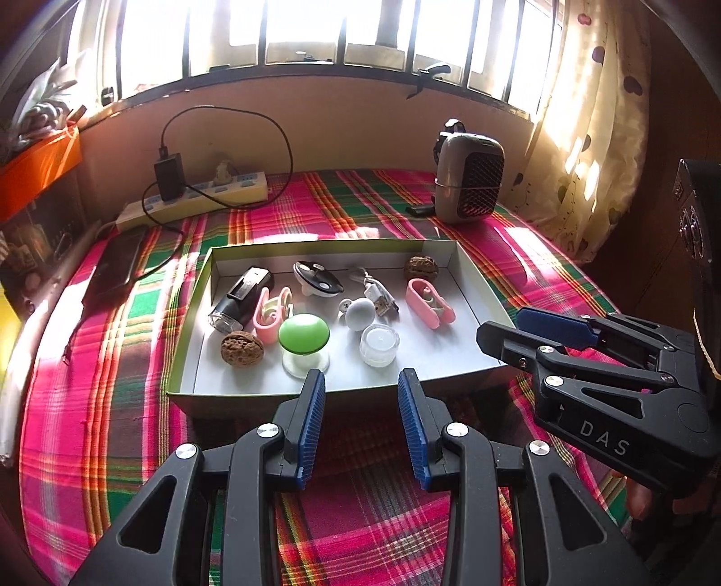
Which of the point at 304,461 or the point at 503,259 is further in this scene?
the point at 503,259

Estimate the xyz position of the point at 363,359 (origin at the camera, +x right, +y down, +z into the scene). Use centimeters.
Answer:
(0.2, 3.8, 19.8)

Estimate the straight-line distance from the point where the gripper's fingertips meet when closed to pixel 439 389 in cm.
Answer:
6.4

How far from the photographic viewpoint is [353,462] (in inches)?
5.86

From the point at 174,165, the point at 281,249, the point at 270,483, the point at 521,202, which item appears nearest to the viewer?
the point at 270,483

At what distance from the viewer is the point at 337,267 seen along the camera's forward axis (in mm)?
265

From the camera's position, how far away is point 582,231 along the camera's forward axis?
1.975 ft

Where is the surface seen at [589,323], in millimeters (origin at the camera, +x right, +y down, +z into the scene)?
(136, 10, 123)

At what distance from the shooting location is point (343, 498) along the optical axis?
0.132 metres

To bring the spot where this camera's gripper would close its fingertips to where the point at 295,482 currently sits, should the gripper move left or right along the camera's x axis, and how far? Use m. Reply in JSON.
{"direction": "left", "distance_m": 0.018}

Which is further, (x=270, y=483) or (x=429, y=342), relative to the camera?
(x=429, y=342)

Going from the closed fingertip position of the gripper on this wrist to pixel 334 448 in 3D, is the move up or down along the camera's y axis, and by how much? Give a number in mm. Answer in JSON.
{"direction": "down", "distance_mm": 52}

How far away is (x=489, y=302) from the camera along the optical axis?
22.1 centimetres

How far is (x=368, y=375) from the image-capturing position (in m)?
0.193

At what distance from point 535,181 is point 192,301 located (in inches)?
32.58

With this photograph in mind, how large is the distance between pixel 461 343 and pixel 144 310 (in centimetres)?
29.5

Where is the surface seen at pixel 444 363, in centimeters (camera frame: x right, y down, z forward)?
(6.5, 4.4, 20.5)

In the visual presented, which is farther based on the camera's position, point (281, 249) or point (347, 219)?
point (347, 219)

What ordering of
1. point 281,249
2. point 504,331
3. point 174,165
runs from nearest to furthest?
point 504,331 → point 281,249 → point 174,165

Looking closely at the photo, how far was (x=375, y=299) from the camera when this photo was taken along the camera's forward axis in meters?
0.233

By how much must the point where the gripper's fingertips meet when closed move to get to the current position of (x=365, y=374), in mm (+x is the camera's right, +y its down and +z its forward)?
(4, 14, 63)

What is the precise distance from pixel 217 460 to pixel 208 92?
0.528 m

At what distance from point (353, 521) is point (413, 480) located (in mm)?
44

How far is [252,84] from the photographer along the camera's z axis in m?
0.337

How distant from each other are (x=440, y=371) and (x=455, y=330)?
47mm

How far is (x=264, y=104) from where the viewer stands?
1.216 ft

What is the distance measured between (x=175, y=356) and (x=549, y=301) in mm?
368
